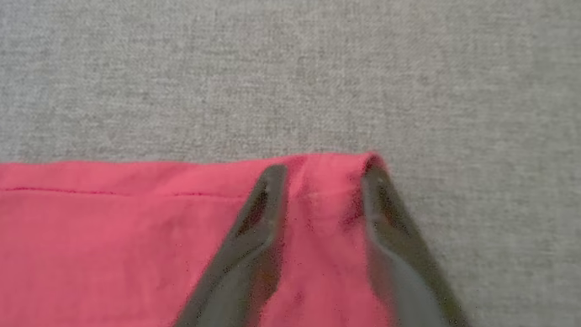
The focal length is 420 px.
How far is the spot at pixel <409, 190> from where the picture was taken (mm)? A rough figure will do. Maybe 112 millimetres.
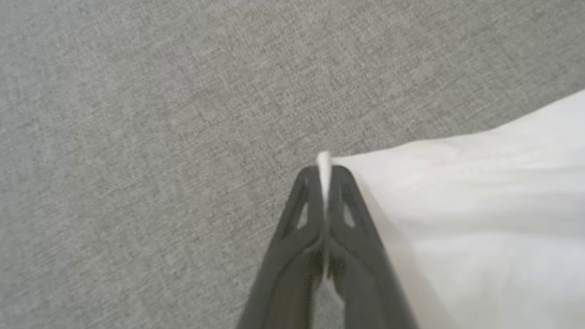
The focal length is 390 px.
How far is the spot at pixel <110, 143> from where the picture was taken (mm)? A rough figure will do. Maybe 132 millimetres.
